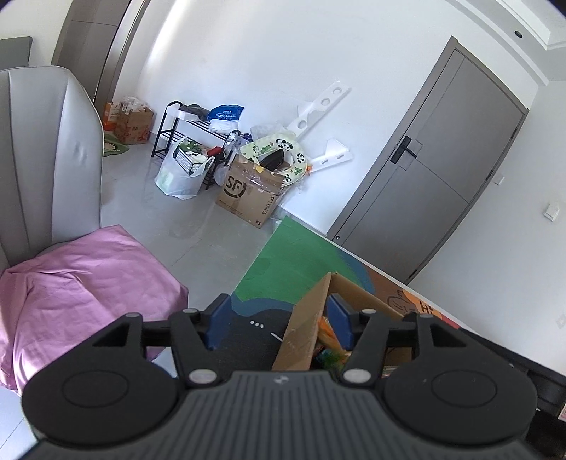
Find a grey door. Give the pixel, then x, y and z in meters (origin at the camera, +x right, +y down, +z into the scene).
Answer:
(442, 170), at (1.212, -0.495, 1.662)

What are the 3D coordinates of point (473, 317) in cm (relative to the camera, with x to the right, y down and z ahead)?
(110.4, 46.1, 116.0)

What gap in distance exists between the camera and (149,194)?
62.82 inches

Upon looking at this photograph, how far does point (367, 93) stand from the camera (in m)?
1.579

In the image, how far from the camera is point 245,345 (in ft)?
0.929

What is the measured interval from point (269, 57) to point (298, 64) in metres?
0.227

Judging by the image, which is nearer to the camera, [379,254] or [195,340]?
[195,340]

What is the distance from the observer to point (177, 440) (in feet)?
0.120

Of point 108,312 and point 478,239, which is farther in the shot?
point 478,239

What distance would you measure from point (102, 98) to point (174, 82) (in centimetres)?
76.9

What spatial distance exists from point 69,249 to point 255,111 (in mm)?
1666

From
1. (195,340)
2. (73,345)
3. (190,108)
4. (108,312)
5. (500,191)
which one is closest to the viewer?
(195,340)

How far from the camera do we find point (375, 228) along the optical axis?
1993mm

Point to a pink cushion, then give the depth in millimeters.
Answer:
(81, 283), 473 millimeters

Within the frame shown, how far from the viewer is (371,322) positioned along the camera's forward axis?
0.300 feet

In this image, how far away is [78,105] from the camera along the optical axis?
15.94 inches

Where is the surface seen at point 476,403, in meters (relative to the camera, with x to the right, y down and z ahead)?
(0.046, 0.039, 0.039)

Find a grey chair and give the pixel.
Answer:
(46, 159)

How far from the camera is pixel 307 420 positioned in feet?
0.147

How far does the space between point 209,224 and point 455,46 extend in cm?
221.2
